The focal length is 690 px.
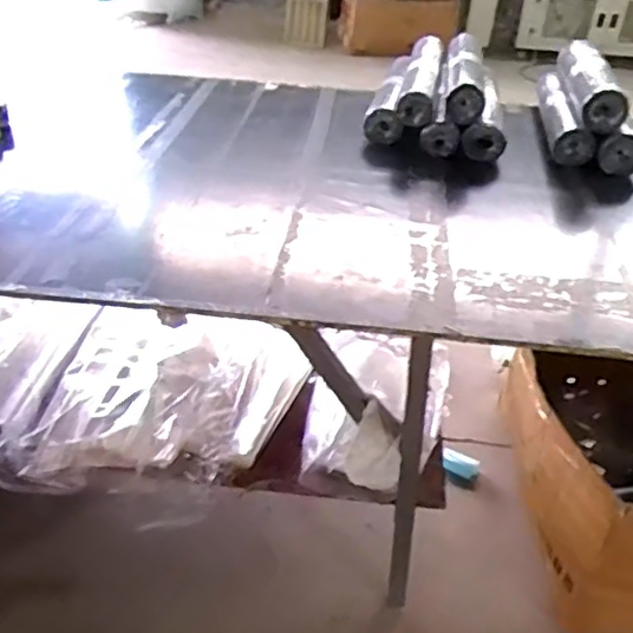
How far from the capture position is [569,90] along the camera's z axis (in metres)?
1.754

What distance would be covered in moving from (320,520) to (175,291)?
0.906m

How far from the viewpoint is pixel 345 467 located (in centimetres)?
135.8

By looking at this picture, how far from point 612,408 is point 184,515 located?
1.318 metres

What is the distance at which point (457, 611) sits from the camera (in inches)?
61.41

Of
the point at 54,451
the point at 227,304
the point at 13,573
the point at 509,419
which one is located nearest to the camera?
the point at 227,304

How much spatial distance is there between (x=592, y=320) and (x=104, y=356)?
3.533ft

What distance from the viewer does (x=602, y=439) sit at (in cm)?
203.5

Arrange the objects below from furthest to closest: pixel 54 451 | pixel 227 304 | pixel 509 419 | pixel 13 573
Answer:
pixel 509 419
pixel 13 573
pixel 54 451
pixel 227 304

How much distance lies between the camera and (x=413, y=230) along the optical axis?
1333 mm

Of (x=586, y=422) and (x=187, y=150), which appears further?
(x=586, y=422)

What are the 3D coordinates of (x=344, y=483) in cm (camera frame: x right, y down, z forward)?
(5.8, 34.7, 143.1)

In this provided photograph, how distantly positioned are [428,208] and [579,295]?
39.6cm

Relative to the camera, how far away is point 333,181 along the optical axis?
151.2 centimetres

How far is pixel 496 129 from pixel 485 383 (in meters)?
1.059

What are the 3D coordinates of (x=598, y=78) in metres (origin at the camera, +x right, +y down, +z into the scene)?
(0.661, -0.559, 1.612)

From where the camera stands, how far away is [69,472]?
1.449m

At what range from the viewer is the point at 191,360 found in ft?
5.399

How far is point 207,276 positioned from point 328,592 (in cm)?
94.6

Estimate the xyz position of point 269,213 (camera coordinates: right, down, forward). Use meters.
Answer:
(-0.091, -0.202, 1.346)

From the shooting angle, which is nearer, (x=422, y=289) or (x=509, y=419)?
(x=422, y=289)

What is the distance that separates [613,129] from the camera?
158.5cm

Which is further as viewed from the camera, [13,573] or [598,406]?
[598,406]
